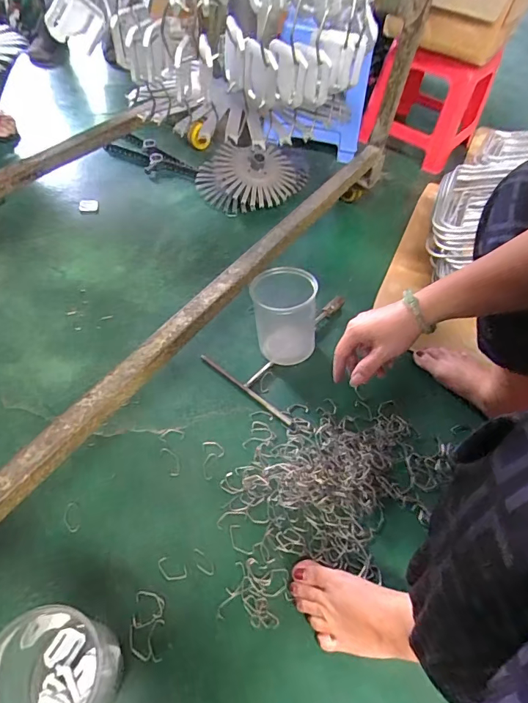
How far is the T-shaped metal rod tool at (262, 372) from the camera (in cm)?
75.6
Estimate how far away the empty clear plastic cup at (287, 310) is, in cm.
70.4
